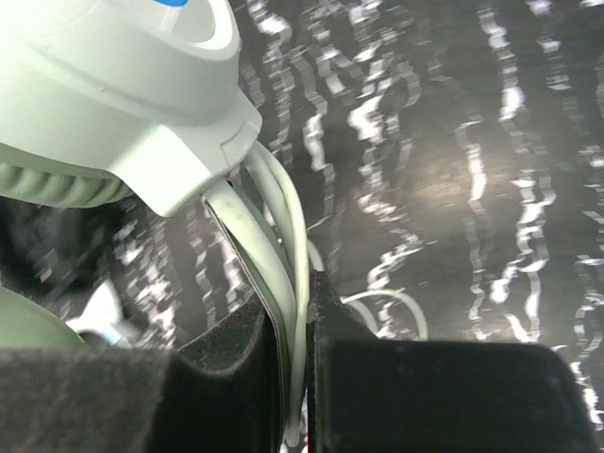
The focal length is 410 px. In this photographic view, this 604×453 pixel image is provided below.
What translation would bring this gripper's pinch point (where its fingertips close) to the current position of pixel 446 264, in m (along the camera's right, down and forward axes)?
(0.132, 0.015, 0.213)

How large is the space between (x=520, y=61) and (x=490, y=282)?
0.625 ft

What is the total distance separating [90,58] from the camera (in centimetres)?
6.5

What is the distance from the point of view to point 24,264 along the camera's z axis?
525 mm

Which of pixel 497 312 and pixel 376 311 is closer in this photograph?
pixel 497 312

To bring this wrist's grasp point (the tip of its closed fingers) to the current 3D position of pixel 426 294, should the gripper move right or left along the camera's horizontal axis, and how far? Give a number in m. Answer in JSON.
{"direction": "right", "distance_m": 0.116}

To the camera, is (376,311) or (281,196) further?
(376,311)

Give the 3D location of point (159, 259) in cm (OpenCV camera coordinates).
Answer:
(-15.9, 3.7, 46.5)

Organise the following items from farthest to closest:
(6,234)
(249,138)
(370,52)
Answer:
1. (6,234)
2. (370,52)
3. (249,138)

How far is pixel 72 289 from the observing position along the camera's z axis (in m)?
0.507

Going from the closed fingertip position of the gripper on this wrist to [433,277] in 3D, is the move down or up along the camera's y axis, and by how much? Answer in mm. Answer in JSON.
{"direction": "down", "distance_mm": 27}

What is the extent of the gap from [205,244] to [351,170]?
0.580ft

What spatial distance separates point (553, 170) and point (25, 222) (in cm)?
60.0

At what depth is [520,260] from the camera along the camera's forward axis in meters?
0.342

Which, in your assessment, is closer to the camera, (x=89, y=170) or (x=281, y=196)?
(x=89, y=170)

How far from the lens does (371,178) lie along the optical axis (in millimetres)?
384

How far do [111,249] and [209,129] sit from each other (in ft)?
1.480

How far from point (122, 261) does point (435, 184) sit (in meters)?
0.358

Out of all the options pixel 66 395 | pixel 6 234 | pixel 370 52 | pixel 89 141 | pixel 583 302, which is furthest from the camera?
pixel 6 234

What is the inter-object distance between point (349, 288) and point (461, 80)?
0.214 metres

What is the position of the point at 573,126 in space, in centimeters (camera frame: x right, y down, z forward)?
(22.4, -8.2, 32.6)

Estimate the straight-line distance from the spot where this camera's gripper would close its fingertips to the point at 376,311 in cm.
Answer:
25.3

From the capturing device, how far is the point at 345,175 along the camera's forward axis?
0.392 meters

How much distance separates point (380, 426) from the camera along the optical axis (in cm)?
3.0

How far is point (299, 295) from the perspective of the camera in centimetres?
11.1

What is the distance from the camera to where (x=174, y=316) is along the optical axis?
460 millimetres

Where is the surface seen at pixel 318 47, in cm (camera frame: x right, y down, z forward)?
(1.6, -17.4, 39.8)
